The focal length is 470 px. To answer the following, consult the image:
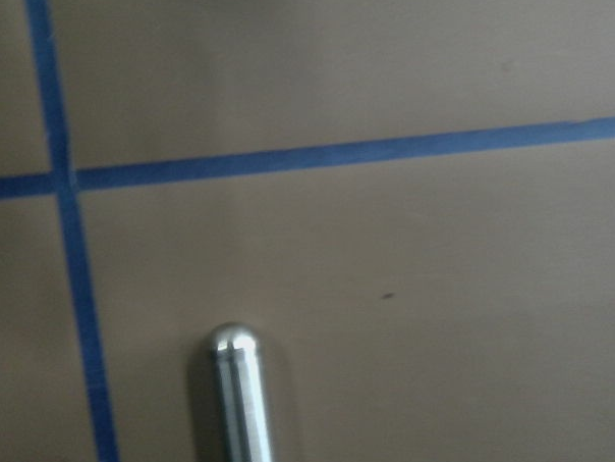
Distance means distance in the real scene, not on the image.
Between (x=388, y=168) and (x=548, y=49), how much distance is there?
10.1cm

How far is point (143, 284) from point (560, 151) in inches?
8.43

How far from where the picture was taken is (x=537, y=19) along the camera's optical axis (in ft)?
0.77

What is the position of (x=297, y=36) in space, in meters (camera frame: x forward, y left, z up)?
(0.227, 0.005, 0.093)

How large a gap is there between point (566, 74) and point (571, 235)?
0.263 ft

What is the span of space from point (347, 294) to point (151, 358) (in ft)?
0.32

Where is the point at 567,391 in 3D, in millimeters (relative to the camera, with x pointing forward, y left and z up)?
(239, -132, -81)

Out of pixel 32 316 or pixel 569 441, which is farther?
pixel 569 441

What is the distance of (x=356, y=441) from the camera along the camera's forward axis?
0.758 feet

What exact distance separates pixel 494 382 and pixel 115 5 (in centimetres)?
25.7

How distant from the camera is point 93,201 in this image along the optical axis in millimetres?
220

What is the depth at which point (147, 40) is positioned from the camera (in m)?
0.22

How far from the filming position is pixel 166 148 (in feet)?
0.73

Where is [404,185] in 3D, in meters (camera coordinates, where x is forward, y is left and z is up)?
(0.231, -0.047, 0.022)

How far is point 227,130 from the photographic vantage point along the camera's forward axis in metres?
0.23

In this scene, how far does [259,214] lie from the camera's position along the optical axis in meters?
0.23

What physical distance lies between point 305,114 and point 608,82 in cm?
15.4

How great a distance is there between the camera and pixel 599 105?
238 mm

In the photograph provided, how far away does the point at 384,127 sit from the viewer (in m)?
0.23
